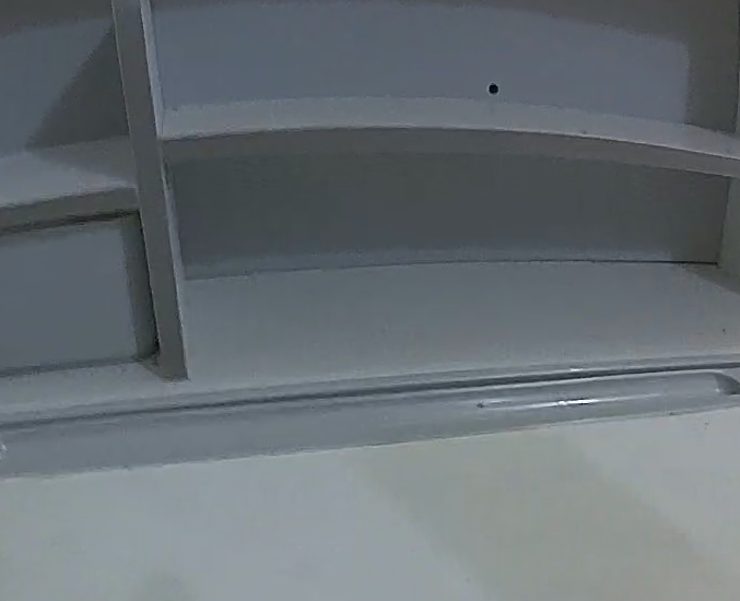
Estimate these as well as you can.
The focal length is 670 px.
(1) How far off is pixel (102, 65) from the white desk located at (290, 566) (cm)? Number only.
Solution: 33.3
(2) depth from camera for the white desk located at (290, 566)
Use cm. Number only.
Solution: 22.1
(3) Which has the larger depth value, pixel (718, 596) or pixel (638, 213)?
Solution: pixel (638, 213)
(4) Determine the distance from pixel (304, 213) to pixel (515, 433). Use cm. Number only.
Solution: 23.2
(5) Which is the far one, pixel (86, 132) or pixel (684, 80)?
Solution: pixel (684, 80)
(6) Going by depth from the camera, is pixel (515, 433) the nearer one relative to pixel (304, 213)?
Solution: yes
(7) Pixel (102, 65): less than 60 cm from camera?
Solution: yes
